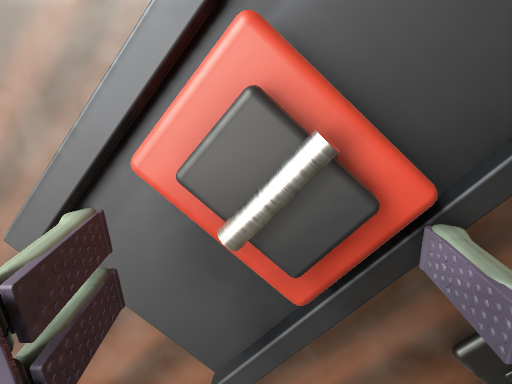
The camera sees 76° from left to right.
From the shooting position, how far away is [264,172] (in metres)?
0.102

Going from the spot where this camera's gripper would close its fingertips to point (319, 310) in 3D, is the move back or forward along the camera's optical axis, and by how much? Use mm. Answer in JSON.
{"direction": "forward", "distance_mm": 36}

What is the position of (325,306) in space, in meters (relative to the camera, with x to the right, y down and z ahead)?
(0.035, 0.057, 0.165)

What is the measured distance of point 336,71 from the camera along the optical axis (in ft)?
0.456

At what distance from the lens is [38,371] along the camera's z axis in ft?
0.291

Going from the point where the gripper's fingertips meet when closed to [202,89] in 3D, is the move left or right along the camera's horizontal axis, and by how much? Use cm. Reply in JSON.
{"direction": "left", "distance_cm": 2.1}

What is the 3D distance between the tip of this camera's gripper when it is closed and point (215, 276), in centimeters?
6.3

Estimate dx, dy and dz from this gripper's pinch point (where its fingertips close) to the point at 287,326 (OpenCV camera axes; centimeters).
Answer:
(1.3, 4.8, 4.6)

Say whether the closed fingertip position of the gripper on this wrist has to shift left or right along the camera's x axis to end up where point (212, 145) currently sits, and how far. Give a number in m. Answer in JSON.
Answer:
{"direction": "left", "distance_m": 0.018}

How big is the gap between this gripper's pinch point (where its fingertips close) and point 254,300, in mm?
66

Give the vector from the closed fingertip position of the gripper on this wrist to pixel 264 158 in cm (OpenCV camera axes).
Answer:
(-0.2, -3.4, -3.0)

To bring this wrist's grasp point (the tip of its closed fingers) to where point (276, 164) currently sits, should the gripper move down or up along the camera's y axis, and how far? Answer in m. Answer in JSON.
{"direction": "up", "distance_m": 0.032}

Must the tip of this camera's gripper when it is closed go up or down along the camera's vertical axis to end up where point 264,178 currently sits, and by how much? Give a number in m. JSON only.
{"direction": "up", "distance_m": 0.028}

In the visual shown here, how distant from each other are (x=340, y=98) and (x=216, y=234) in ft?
0.213

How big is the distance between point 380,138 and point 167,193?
7.6cm

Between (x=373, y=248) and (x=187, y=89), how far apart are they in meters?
0.085

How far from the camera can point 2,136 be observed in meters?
0.177

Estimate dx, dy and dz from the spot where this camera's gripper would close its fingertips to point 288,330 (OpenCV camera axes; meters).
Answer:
(0.013, 0.049, 0.044)

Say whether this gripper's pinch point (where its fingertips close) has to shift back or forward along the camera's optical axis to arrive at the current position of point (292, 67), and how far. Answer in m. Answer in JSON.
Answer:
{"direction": "back", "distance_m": 0.030}

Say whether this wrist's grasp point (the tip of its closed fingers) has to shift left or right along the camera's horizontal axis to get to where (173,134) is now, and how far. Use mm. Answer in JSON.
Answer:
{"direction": "left", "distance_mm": 32}
